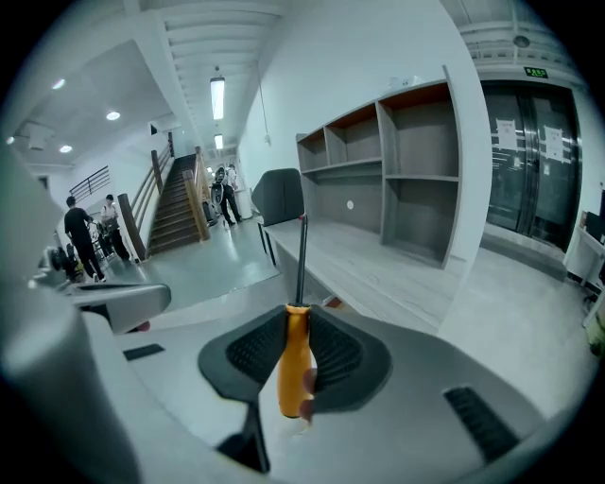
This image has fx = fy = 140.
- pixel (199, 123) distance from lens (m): 2.19
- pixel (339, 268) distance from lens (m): 0.44
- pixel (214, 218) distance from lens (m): 3.45
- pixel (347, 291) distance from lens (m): 0.34
